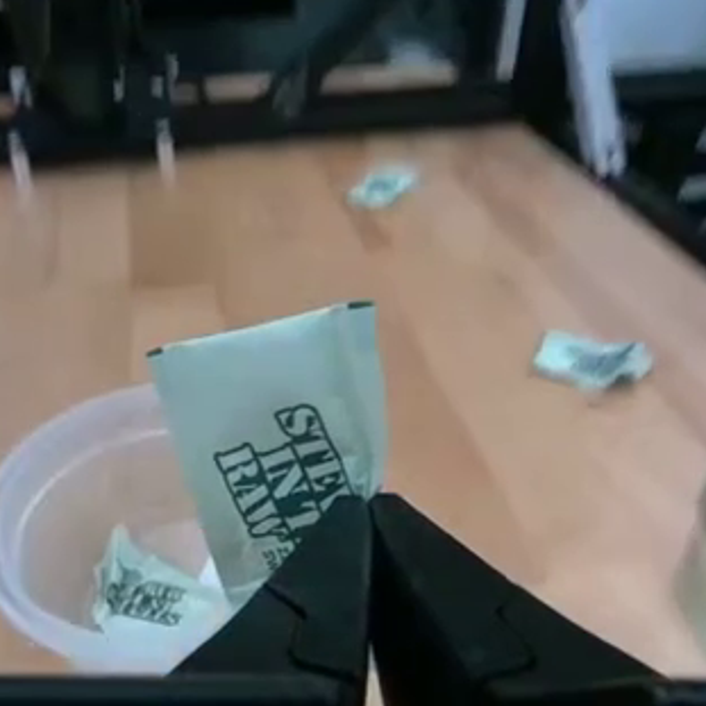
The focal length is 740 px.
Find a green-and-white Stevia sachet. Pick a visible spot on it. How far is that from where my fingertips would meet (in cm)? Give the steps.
Where the fingertips would meet: at (362, 533), depth ≈ 11.0 cm
Green-and-white Stevia sachet: at (284, 443), depth ≈ 11.0 cm
Ahead = object depth - fingertip depth = 11.0 - 11.0 = 0.0 cm
Right of the fingertips ≈ -1.2 cm
Down from the fingertips ≈ -1.3 cm
Distance = sqrt(ahead^2 + right^2 + down^2) = sqrt(0.0^2 + (-1.2)^2 + (-1.3)^2) = 1.8 cm
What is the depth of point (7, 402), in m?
0.342
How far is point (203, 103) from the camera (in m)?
0.595
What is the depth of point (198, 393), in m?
0.110
